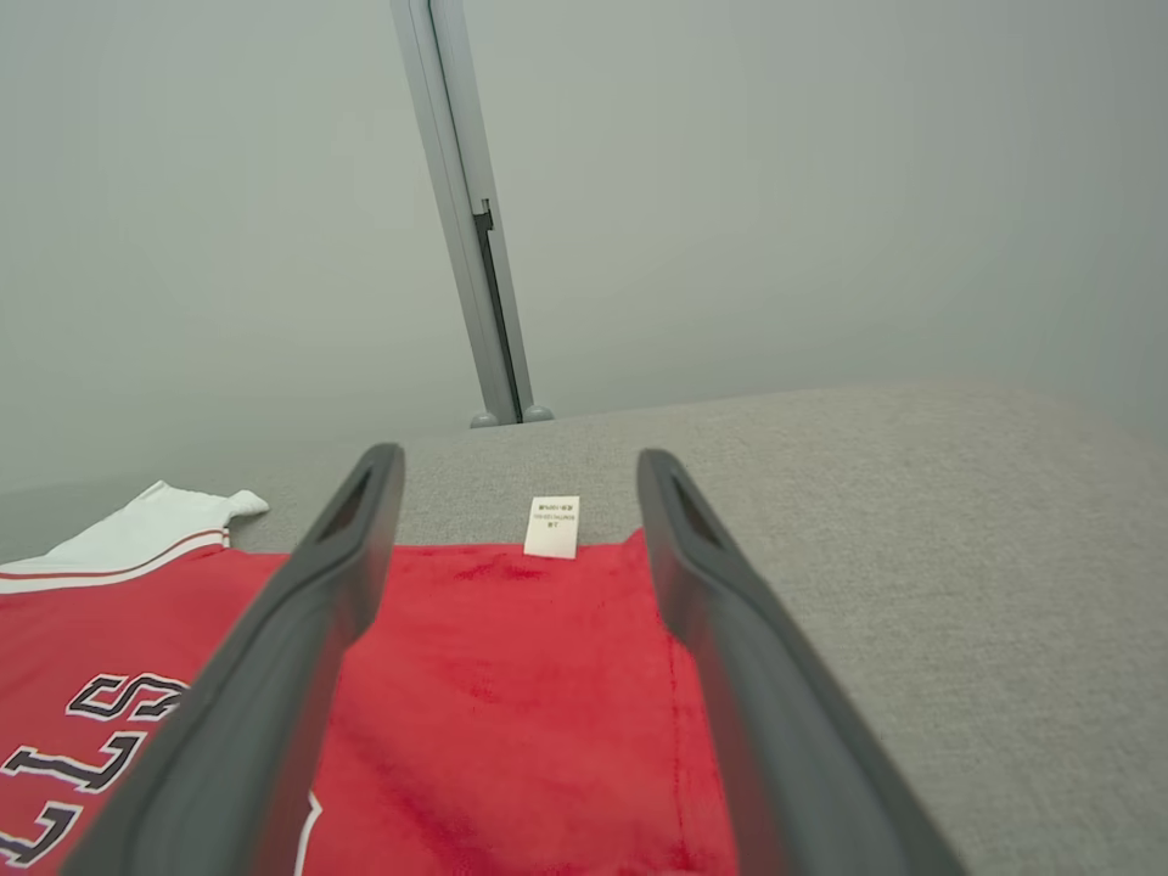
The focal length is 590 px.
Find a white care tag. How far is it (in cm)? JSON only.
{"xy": [555, 509], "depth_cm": 30.2}
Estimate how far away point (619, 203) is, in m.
0.640
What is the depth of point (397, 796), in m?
0.198
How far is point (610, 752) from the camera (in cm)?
20.1
